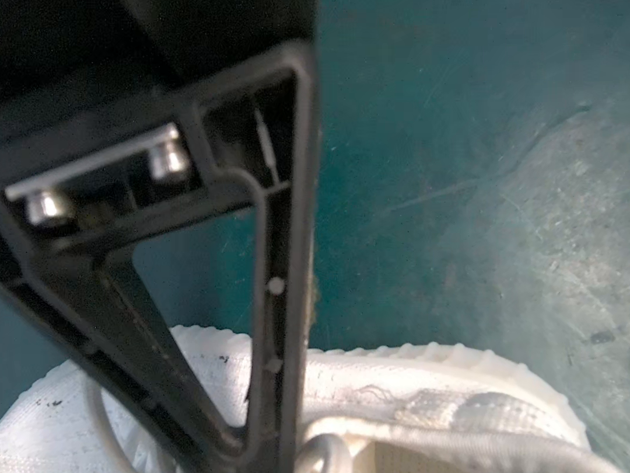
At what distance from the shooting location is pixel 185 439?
0.078 meters

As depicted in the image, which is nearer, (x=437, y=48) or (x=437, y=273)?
(x=437, y=273)

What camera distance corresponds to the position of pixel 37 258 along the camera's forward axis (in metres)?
0.057

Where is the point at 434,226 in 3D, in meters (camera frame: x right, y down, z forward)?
(0.051, -0.002, 0.181)

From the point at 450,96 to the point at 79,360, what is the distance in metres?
0.183

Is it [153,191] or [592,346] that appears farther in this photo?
[592,346]

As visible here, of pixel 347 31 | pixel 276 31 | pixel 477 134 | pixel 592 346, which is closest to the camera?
pixel 276 31

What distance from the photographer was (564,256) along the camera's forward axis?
0.554 ft

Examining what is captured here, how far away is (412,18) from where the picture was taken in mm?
209

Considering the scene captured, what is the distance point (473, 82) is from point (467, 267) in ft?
0.259

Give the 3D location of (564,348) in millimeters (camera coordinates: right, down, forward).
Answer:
(97, 42, 160)

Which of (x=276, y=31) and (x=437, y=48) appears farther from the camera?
(x=437, y=48)

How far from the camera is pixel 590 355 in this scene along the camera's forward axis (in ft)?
0.518

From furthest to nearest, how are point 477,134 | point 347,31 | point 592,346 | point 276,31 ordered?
point 347,31 → point 477,134 → point 592,346 → point 276,31

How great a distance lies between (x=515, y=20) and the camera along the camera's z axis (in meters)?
0.200

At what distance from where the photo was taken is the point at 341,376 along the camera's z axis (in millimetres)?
136

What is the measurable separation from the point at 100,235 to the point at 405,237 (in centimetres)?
14.2

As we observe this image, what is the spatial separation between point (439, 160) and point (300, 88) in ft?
0.471

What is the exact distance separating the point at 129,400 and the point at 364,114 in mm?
165

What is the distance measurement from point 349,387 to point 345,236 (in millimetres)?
71

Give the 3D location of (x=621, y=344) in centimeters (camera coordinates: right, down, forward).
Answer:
(11.5, 4.0, 15.7)

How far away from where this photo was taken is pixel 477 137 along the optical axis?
18.8 cm

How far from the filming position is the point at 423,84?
19.9 cm
